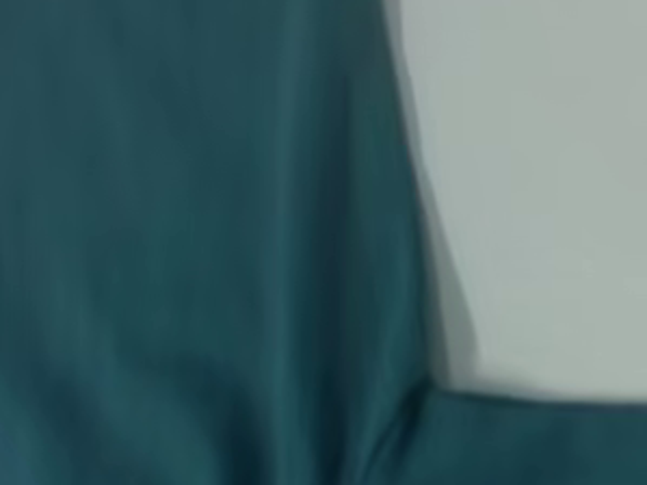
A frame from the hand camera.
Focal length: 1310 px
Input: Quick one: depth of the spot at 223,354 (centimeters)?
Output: 30.4
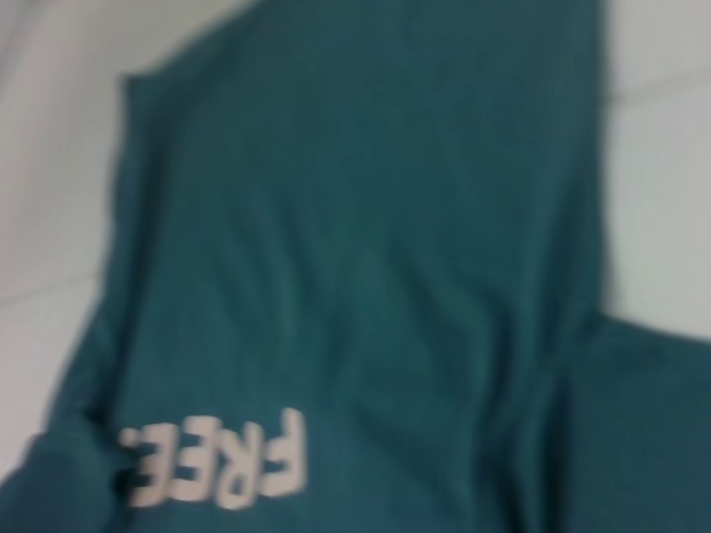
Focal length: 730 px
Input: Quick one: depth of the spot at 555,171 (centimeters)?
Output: 41.8
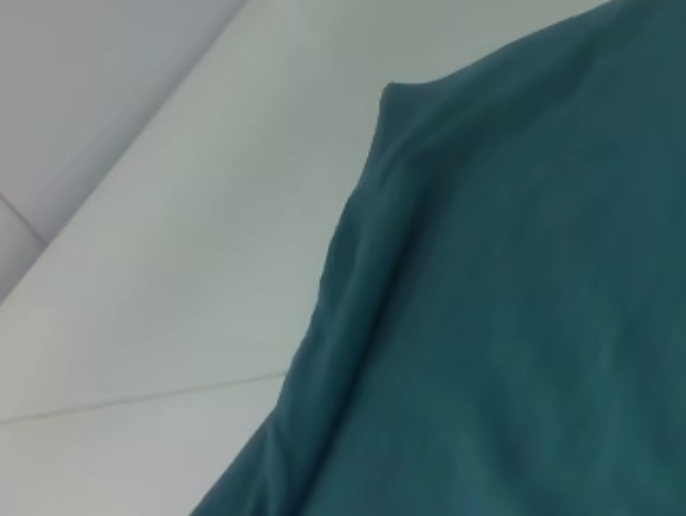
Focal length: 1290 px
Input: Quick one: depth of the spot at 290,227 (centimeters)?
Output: 83.5
